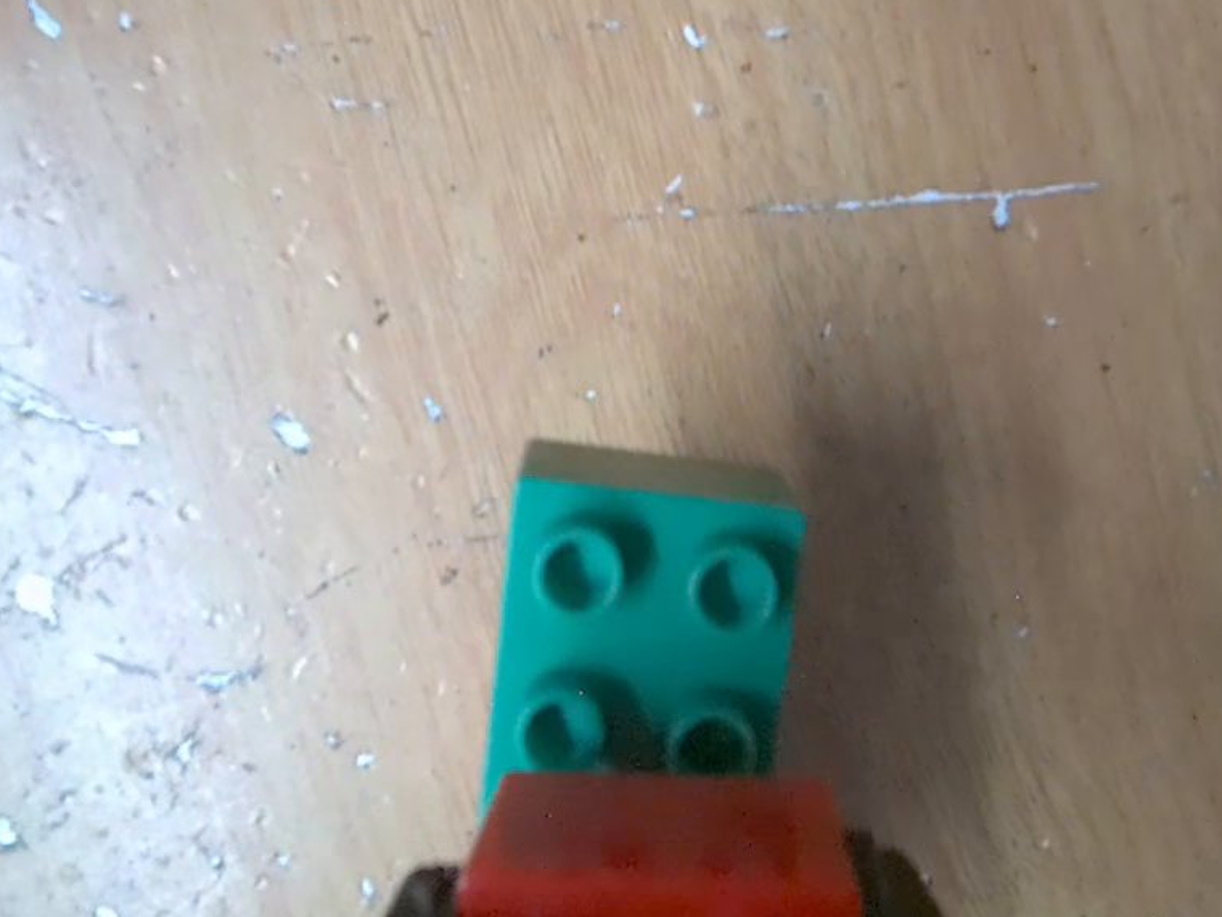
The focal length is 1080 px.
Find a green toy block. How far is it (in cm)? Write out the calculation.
Location: (650, 552)
Edges: (502, 622), (788, 653)
Size in the image = √((788 − 502)² + (653 − 622)²) = 288 px
Actual size ≈ 2.8 cm
Distance from the camera = focal length × actual size ÷ size in the image = 1080 × 2.8 ÷ 288 = 10.5 cm
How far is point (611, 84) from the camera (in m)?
0.185
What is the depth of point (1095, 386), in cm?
19.1
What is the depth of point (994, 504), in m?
0.192
